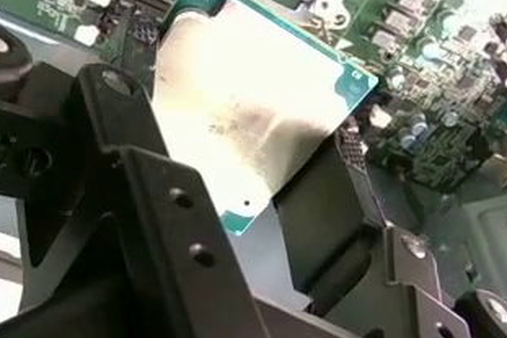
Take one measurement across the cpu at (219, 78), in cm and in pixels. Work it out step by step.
True size ≈ 4.4 cm
Endpoints: (167, 32), (307, 158)
Size in pixels = √((307 - 167)² + (158 - 32)²) = 188 px
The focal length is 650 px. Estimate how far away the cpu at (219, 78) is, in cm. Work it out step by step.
Distance from the camera = focal length · true size / size in pixels = 650 · 4.4 / 188 = 15.2 cm
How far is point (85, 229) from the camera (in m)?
0.100
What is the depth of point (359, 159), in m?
0.152
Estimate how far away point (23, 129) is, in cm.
10.8
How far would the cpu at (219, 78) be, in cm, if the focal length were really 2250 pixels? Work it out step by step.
Distance from the camera = focal length · true size / size in pixels = 2250 · 4.4 / 188 = 52.7 cm
